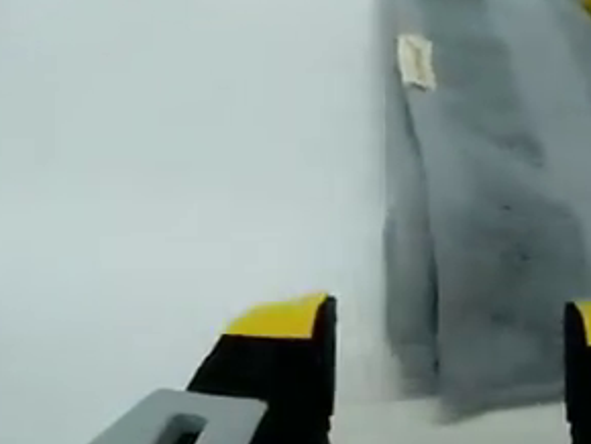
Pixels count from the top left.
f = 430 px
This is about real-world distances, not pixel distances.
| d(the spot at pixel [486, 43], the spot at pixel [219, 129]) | 15.4 cm |
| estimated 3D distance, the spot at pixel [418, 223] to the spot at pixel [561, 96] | 11.3 cm |
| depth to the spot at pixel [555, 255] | 14.6 cm |
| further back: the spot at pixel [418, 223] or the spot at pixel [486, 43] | the spot at pixel [486, 43] |
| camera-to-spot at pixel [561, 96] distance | 18.9 cm |
